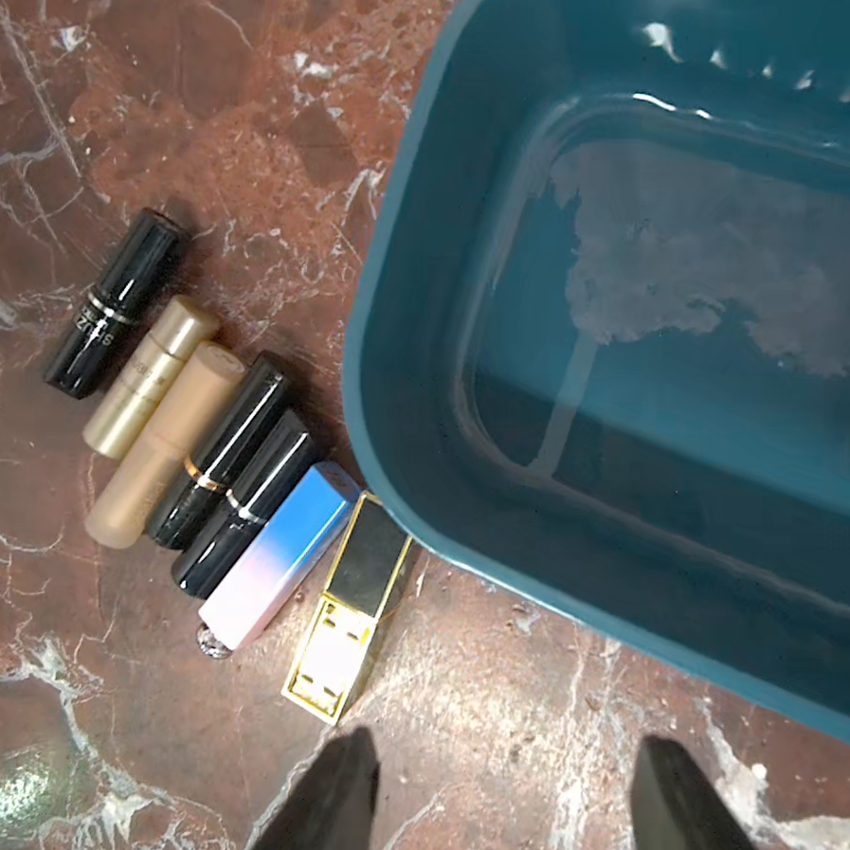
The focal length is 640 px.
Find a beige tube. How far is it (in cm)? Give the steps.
Position in the image: (200, 393)
Endpoints: (99, 543), (228, 350)
Size in the image = √((228 - 99)² + (543 - 350)²) = 232 px
Real size ≈ 8.7 cm
Distance = focal length × real size / size in the image = 640 × 8.7 / 232 = 24.0 cm
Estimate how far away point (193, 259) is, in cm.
26.0
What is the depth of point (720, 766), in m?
0.218
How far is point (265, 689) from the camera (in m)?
0.252
